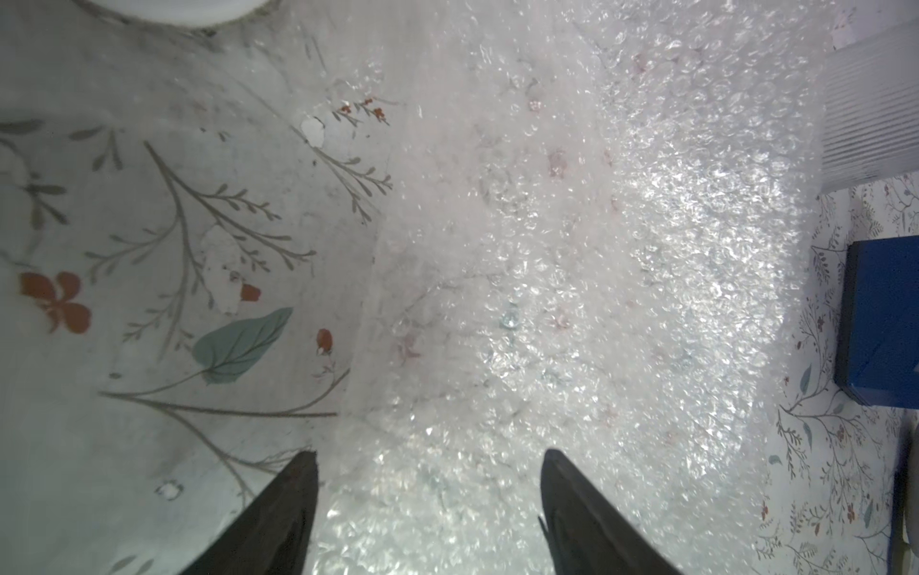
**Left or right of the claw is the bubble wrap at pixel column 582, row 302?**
Right, judging by the image.

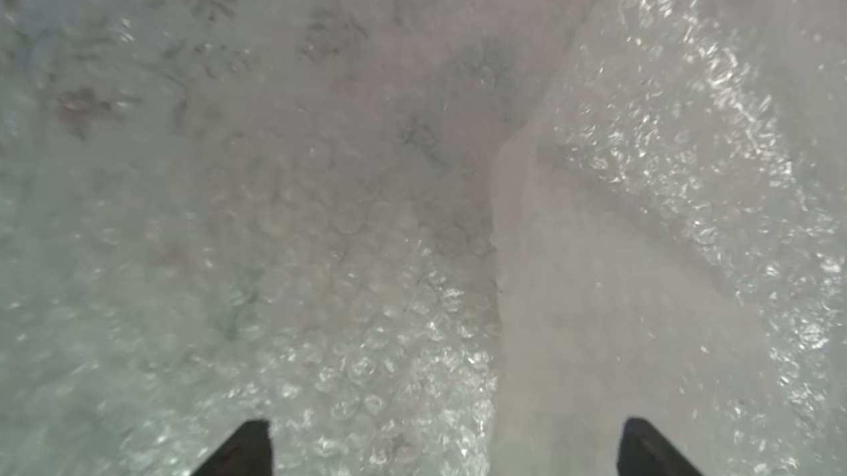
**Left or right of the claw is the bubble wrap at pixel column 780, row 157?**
Right, judging by the image.

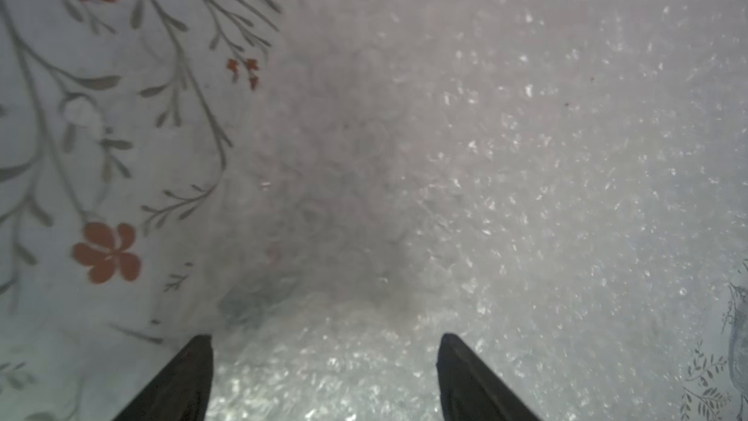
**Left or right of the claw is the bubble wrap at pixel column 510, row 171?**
Right, judging by the image.

